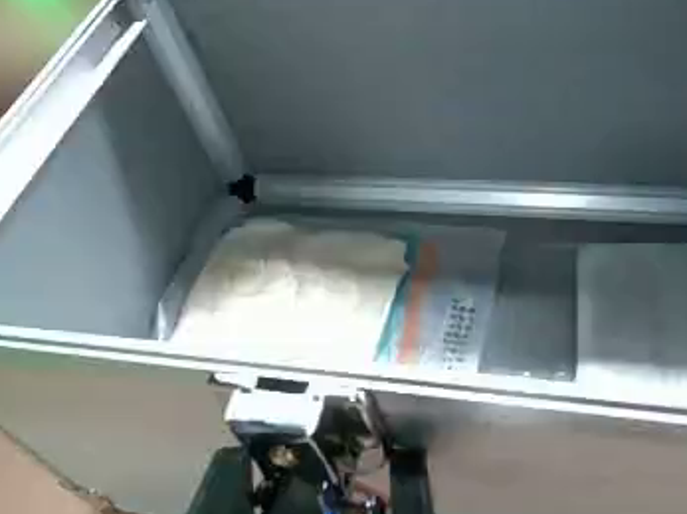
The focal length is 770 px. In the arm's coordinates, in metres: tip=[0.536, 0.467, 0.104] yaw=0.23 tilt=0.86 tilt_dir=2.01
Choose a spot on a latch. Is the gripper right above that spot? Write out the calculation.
Latch: at (303, 418)
Spot straight below the gripper: (324, 483)
Gap right in the picture ≈ 0.004 m
Gap up in the picture ≈ 0.002 m
Picture right, in the arm's axes = (cos(yaw), sin(yaw)) = (cos(0.23), sin(0.23)) = (0.974, 0.228)
Picture up, in the arm's axes = (-sin(yaw), cos(yaw)) = (-0.228, 0.974)
Move = gap right × picture right + gap up × picture up = 0.004 × (0.974, 0.228) + 0.002 × (-0.228, 0.974) = (0.003, 0.003) m
Target = tip + move = (0.536, 0.467) + (0.003, 0.003) = (0.539, 0.470) m
Distance to move = √(0.003² + 0.003²) = 0.004 m
Lined up (within 0.02 m)? 0.004 < 0.02, so yes
